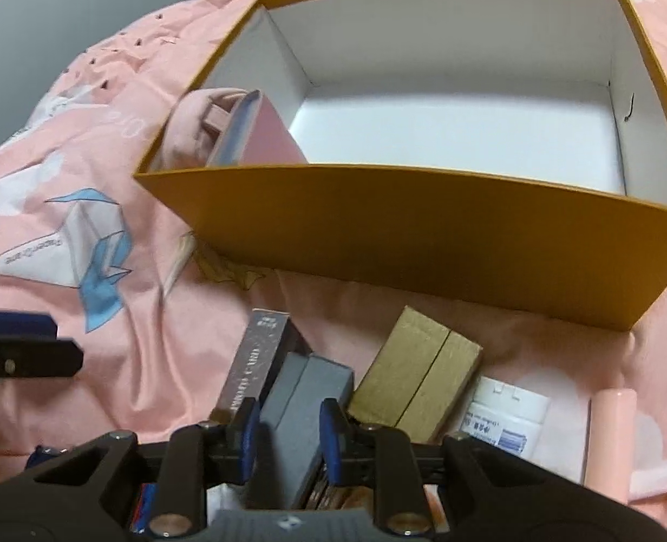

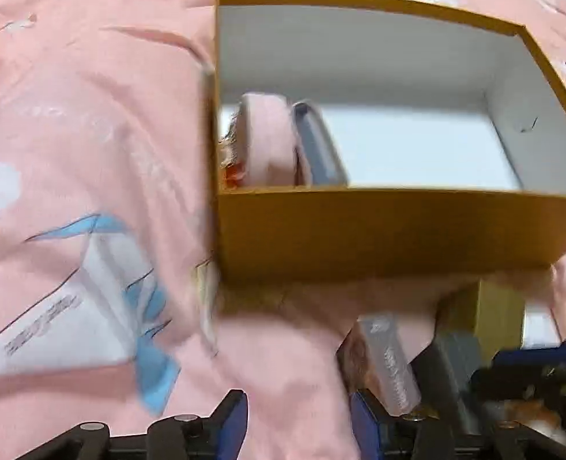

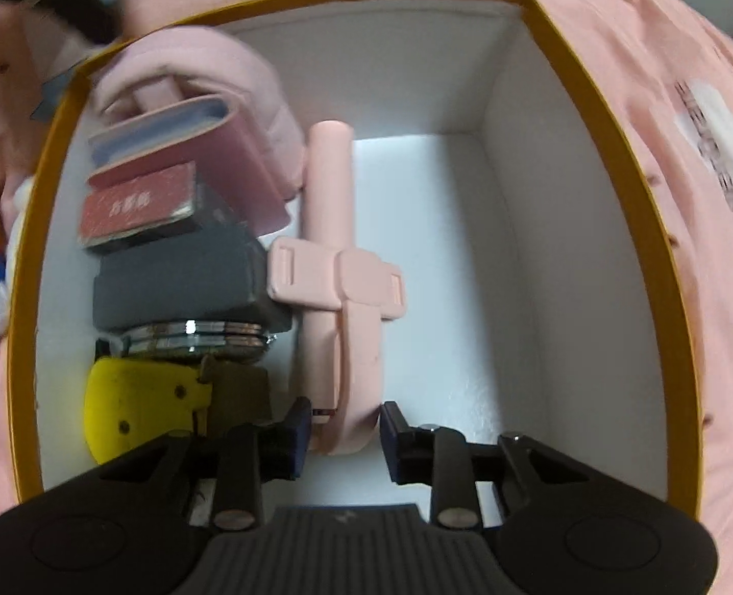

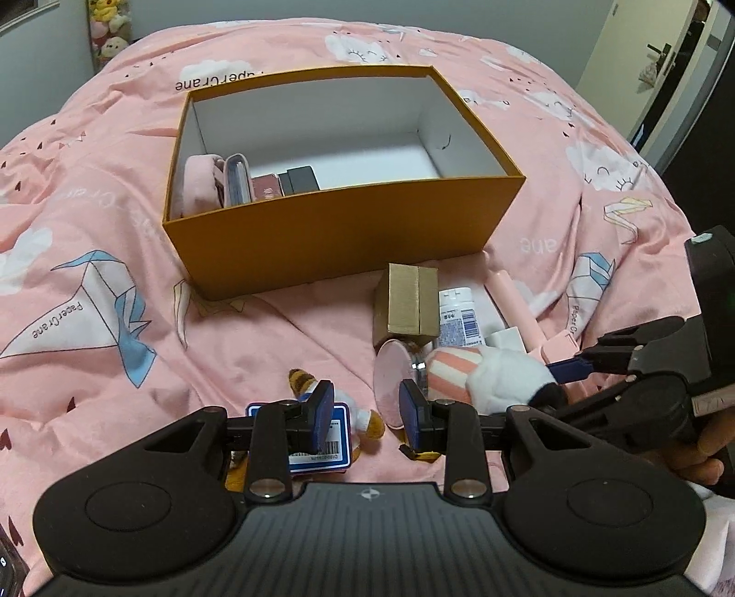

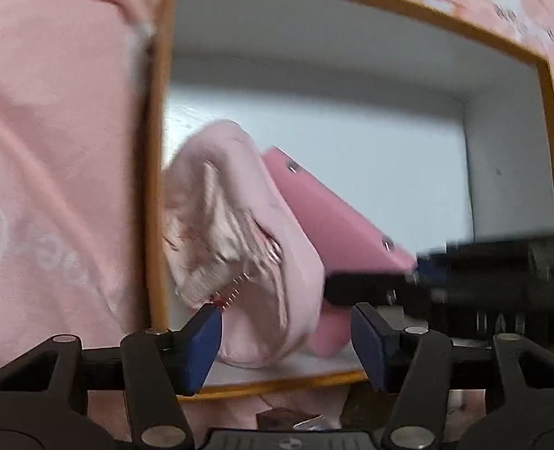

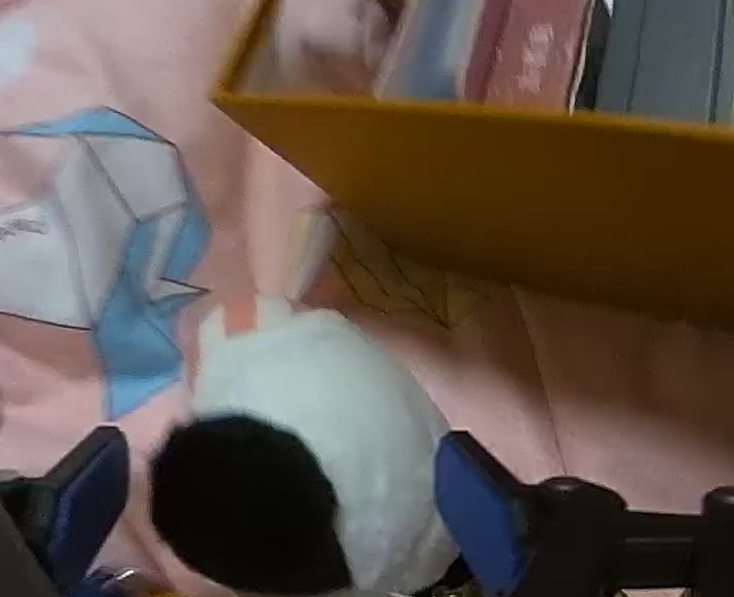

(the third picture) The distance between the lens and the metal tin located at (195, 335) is 5.0 inches.
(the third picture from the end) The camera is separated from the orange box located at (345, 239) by 10.5 inches.
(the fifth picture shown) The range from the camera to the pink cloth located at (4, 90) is 6.3 inches.
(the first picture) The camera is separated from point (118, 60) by 18.7 inches.
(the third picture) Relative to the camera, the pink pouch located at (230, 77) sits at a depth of 4.8 inches.
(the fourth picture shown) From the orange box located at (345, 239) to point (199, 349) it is 5.5 inches.
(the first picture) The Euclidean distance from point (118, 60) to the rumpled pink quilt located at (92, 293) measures 16.6 inches.
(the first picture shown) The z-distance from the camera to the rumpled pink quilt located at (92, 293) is 10.1 inches.
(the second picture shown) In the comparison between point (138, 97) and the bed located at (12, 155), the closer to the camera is the bed located at (12, 155).
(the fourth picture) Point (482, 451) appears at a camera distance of 2.8 inches.
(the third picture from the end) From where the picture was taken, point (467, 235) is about 12.2 inches away.
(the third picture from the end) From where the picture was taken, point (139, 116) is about 13.0 inches away.
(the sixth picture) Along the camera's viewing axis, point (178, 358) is 10.4 inches out.
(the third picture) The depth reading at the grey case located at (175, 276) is 5.1 inches.
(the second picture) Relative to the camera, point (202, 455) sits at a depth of 3.2 inches.
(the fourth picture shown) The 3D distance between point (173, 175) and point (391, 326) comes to 8.1 inches.
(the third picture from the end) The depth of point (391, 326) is 9.4 inches.
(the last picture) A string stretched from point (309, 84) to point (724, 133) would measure 4.5 inches.
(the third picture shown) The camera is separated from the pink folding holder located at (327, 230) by 7.2 inches.
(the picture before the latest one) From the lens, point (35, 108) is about 6.8 inches away.
